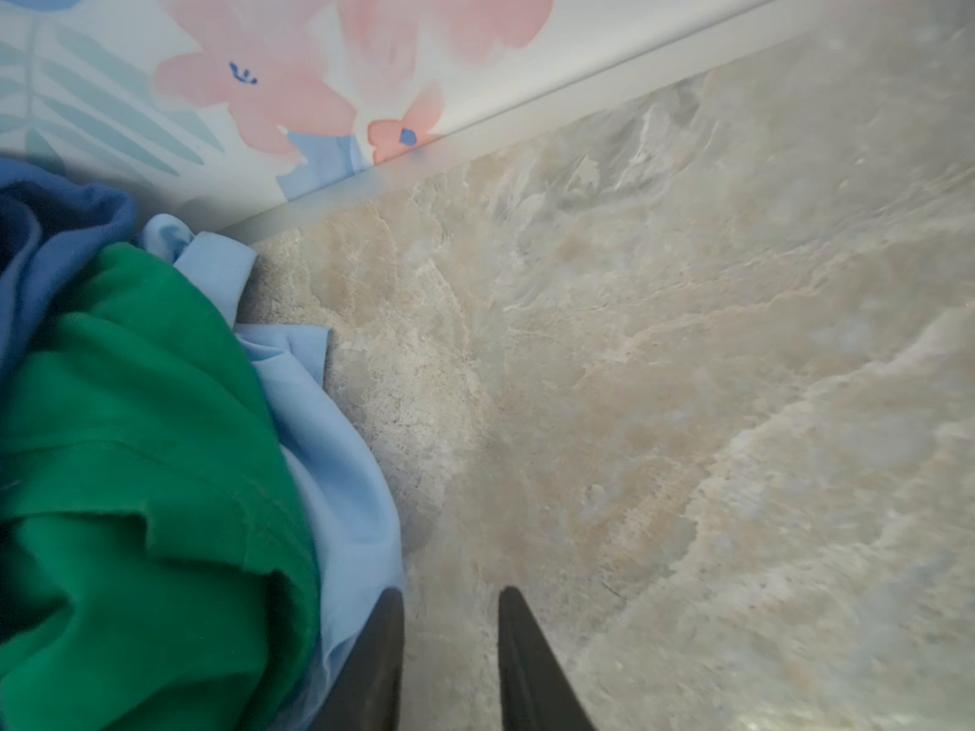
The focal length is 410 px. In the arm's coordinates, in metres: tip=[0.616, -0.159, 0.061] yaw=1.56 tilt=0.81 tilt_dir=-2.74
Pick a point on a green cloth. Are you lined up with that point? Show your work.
Green cloth: at (139, 443)
Going straight down, the gripper lands at: (494, 577)
Error right in the image ~ -0.076 m
Error up in the image ~ 0.036 m
Image right, in the arm's axes = (cos(yaw), sin(yaw)) = (cos(1.56), sin(1.56)) = (0.011, 1.000)
Image up, in the arm's axes = (-sin(yaw), cos(yaw)) = (-1.000, 0.011)
Move = error right * image right + error up * image up = -0.076 * (0.011, 1.000) + 0.036 * (-1.000, 0.011) = (-0.037, -0.076) m
New position = tip + move = (0.616, -0.159) + (-0.037, -0.076) = (0.579, -0.235) m
Length of the move = sqrt((-0.037)**2 + (-0.076)**2) = 0.085 m
Lined up (within 0.02 m)? 0.085 >= 0.02, so no
